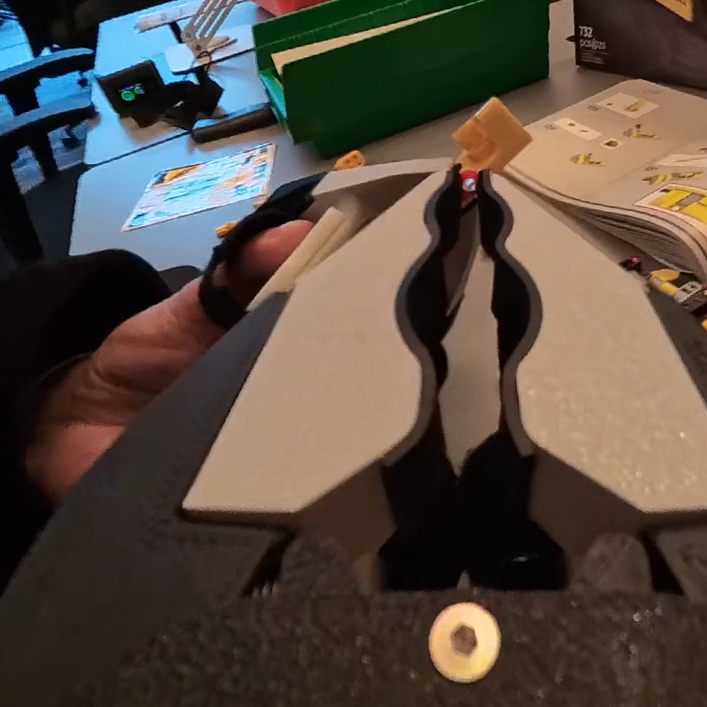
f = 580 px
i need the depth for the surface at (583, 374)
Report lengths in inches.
3.0 in
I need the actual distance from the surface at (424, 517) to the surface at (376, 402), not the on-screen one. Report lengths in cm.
18.6 cm
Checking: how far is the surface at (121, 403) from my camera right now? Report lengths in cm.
25.0 cm
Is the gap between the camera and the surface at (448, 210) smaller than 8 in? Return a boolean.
True
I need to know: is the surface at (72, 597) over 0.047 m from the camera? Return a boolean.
True
